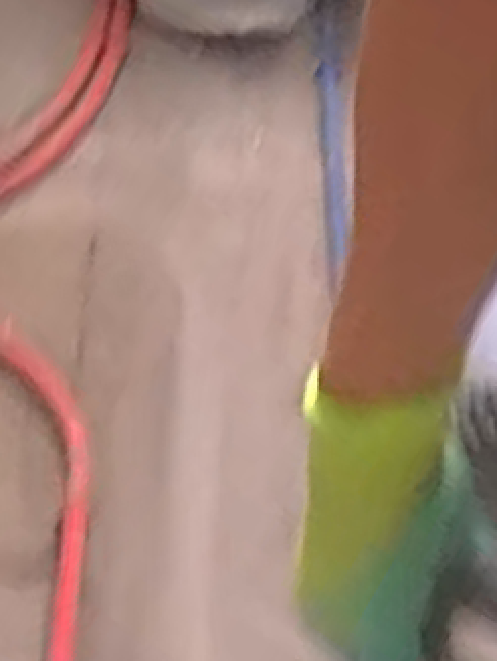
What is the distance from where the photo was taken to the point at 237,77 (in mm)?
1176

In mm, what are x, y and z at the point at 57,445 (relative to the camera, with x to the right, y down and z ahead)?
(-139, 83, 925)

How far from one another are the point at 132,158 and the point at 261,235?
0.15 metres

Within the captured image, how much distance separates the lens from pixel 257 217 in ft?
3.55

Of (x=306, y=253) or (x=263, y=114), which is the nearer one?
(x=306, y=253)

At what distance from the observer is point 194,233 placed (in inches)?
42.31

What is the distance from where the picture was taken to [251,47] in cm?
118.1

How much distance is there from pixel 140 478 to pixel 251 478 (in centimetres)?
8.1

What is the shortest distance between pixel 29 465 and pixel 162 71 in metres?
0.45

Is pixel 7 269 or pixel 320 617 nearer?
pixel 320 617

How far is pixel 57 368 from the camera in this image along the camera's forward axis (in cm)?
97.1

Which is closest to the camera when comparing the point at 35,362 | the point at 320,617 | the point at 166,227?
the point at 320,617

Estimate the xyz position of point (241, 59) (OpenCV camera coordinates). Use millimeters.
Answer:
(-7, -262, 1182)

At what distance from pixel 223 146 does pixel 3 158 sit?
0.20m

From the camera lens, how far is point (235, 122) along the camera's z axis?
1149mm

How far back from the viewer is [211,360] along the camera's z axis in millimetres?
977

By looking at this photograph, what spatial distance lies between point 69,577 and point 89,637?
4.8 centimetres

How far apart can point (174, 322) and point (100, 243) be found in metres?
0.11

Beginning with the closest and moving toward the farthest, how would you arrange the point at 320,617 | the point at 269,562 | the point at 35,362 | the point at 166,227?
the point at 320,617 → the point at 269,562 → the point at 35,362 → the point at 166,227

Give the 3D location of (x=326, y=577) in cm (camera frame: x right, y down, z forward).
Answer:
(2.9, 9.2, 47.1)

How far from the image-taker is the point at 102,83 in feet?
3.82

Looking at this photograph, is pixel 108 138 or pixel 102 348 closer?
pixel 102 348

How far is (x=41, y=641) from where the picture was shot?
32.75 inches
